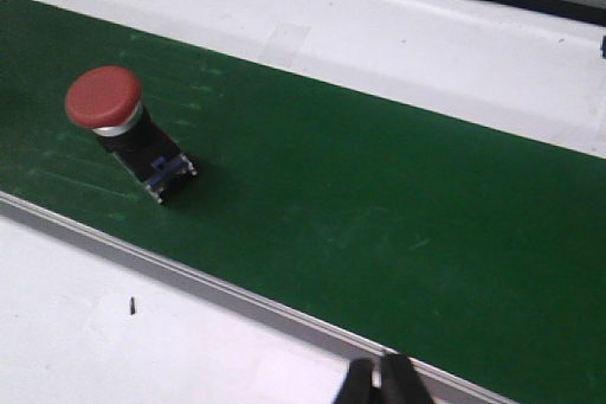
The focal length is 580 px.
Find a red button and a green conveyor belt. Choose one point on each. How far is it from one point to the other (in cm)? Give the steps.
Red button: at (101, 100), depth ~ 29.3 cm
Green conveyor belt: at (580, 283), depth ~ 30.1 cm
Gap in the image plane ~ 25.9 cm
Depth gap = 30.1 - 29.3 = 0.8 cm
Straight-line distance = sqrt(gap in the image plane**2 + depth gap**2) = sqrt(25.9**2 + 0.8**2) = 25.9 cm
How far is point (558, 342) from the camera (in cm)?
28.9
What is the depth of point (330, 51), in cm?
48.4
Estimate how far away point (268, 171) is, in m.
0.353
